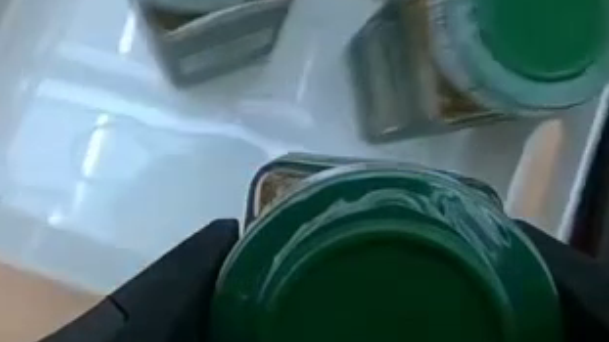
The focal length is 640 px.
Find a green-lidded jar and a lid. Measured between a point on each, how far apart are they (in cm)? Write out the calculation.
Green-lidded jar: pixel (384, 339), depth: about 7.2 cm
Lid: pixel (541, 36), depth: about 14.0 cm
Difference in the image plane: about 6.2 cm
Depth difference = 14.0 - 7.2 = 6.8 cm
Straight-line distance = sqrt(difference in the image plane^2 + depth difference^2) = sqrt(6.2^2 + 6.8^2) = 9.2 cm
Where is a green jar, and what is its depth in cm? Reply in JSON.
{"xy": [496, 42], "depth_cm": 13.9}
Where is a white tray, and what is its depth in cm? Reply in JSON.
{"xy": [10, 141], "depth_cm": 22.7}
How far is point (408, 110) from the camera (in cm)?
18.0
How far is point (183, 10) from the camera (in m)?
0.14
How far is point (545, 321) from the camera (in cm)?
7.4
